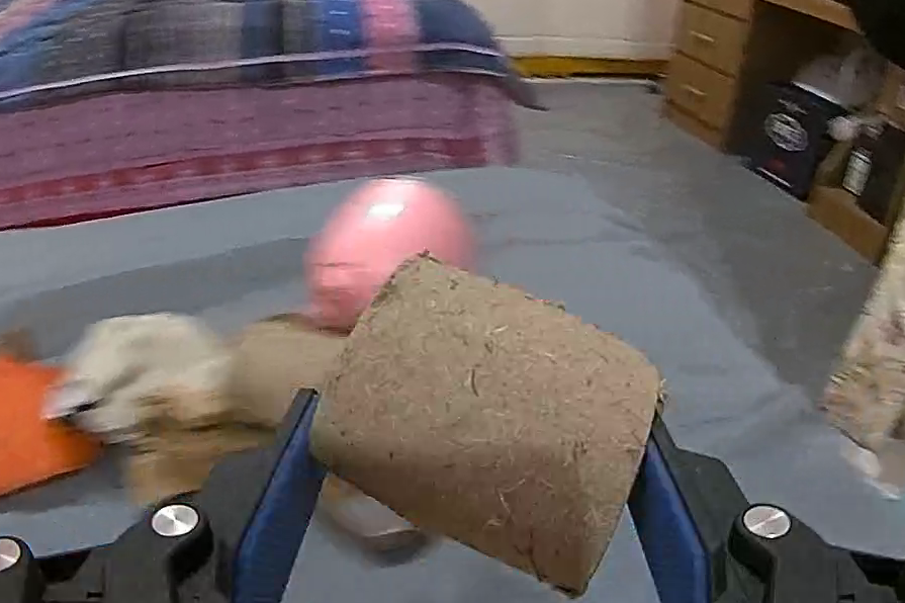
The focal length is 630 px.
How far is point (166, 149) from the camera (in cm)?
96.8
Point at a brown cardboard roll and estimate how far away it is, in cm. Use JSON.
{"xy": [493, 418], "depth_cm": 10.4}
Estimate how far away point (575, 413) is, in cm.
10.4
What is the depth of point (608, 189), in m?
1.69
